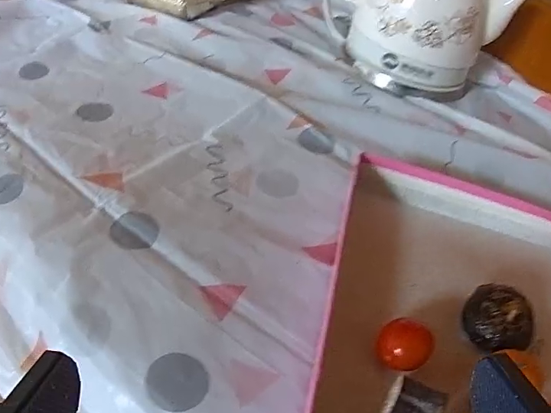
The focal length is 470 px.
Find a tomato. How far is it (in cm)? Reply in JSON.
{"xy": [402, 344], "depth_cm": 22.3}
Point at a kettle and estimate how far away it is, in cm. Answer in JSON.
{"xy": [424, 6], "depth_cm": 41.4}
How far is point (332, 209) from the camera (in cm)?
32.4
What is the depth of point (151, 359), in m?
0.22
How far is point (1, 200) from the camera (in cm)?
27.2
